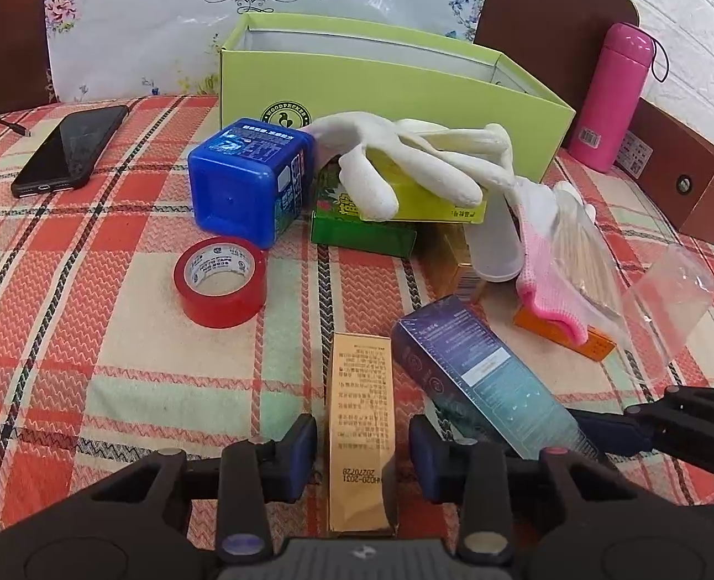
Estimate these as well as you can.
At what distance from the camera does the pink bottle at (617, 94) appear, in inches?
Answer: From the lens, the pink bottle at (617, 94) is about 14.6 in away.
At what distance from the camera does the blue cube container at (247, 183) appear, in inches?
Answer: From the lens, the blue cube container at (247, 183) is about 7.8 in away.
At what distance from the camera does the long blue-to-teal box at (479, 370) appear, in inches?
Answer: From the lens, the long blue-to-teal box at (479, 370) is about 6.9 in away.
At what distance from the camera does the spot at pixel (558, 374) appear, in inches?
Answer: From the lens, the spot at pixel (558, 374) is about 8.2 in away.
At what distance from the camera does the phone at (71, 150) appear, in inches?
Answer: From the lens, the phone at (71, 150) is about 10.5 in away.
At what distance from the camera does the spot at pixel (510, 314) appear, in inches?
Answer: From the lens, the spot at pixel (510, 314) is about 9.2 in away.
